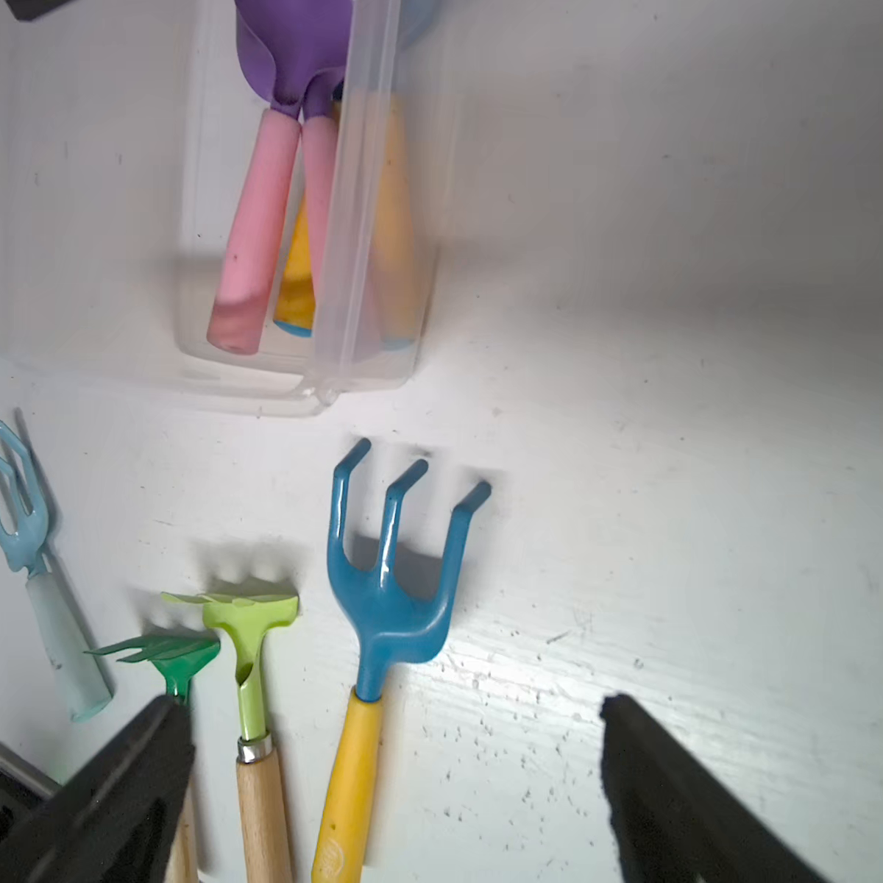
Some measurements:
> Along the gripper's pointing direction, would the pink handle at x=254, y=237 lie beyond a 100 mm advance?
yes
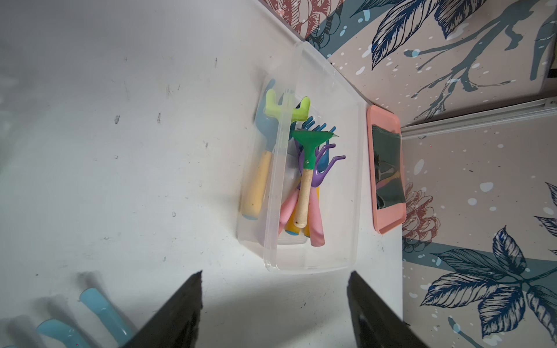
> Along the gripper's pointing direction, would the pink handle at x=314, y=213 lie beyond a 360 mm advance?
no
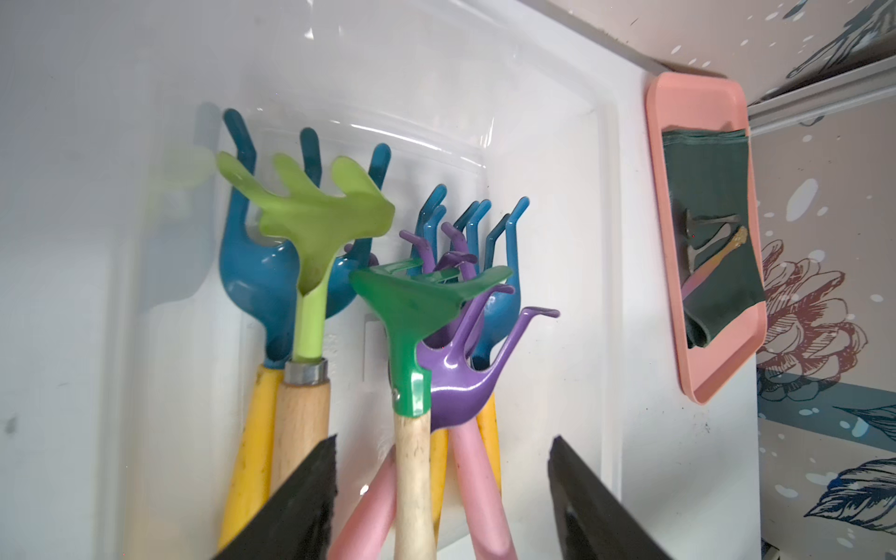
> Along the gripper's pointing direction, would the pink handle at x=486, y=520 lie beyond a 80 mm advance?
no
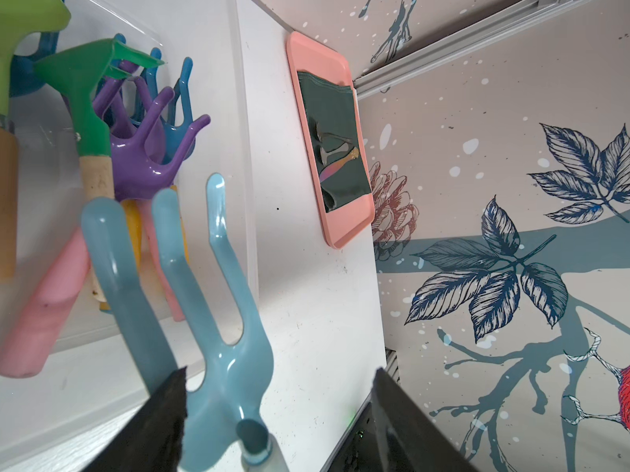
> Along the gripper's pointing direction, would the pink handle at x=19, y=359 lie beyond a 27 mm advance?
yes
